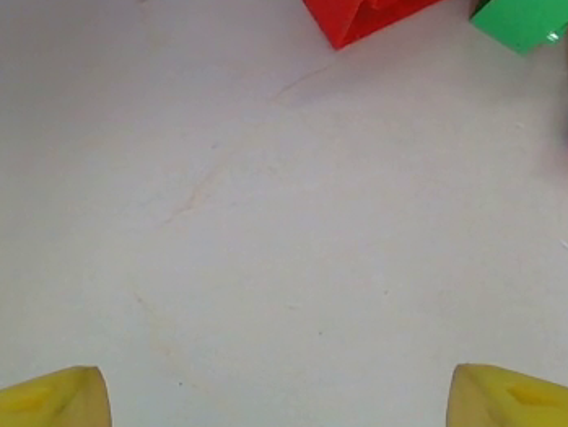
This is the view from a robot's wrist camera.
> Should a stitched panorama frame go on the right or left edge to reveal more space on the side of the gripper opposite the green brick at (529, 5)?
left
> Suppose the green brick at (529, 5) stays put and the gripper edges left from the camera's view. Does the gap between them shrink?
no
